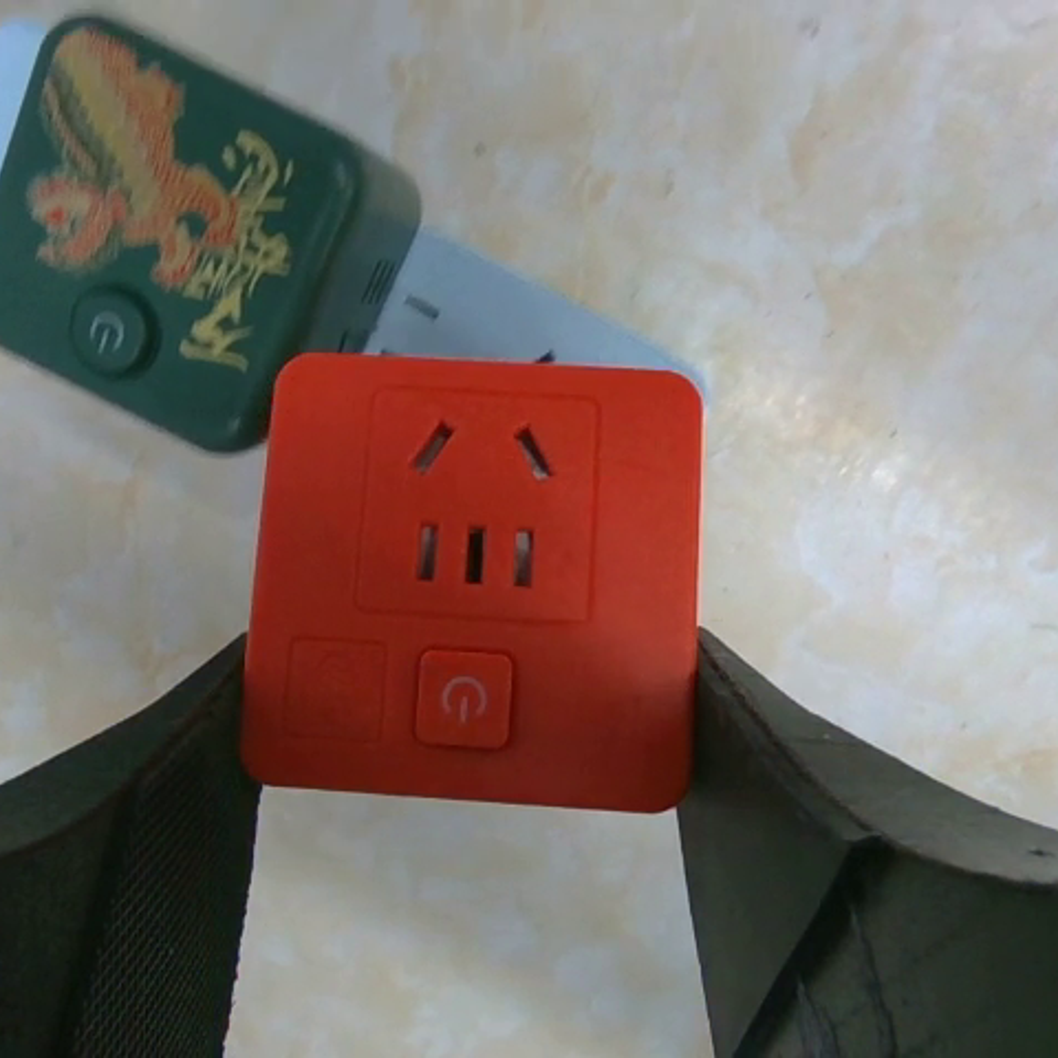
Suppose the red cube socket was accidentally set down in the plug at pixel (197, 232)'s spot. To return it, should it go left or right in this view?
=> right
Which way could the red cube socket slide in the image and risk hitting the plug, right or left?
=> left
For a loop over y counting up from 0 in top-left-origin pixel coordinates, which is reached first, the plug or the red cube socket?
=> the plug
